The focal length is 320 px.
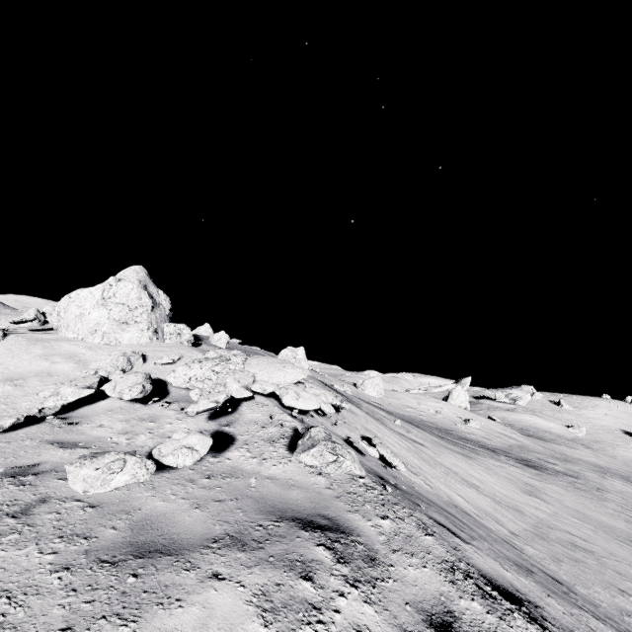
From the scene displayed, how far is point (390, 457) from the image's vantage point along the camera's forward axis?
762cm

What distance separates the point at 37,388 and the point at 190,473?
4.49m

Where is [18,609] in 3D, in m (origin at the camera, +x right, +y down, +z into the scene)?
(-1.92, 1.90, 2.04)

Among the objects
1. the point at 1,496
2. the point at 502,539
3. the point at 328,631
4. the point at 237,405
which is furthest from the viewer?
the point at 502,539

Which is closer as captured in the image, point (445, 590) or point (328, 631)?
point (328, 631)

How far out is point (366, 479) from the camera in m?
4.79

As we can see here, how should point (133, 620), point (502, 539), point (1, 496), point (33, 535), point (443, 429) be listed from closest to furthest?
point (133, 620) → point (33, 535) → point (1, 496) → point (502, 539) → point (443, 429)

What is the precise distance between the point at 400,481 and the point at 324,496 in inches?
124

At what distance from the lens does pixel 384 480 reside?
5.59m

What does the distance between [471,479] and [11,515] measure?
48.4 feet

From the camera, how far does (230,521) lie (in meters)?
3.37

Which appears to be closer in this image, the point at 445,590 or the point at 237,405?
the point at 445,590

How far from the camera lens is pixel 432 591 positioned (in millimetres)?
3178

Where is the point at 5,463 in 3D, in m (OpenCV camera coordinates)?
(-3.81, 1.81, 3.88)

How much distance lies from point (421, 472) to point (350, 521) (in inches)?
260

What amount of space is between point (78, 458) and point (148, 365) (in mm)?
5252

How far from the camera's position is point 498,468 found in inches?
741

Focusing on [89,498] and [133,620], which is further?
[89,498]

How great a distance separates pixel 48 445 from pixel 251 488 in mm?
3057

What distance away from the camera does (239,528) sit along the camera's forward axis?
3.27 metres

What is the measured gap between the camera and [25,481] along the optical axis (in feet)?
11.7

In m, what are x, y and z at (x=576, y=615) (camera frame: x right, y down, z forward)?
(3.68, 4.24, 4.47)

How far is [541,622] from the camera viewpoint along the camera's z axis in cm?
350
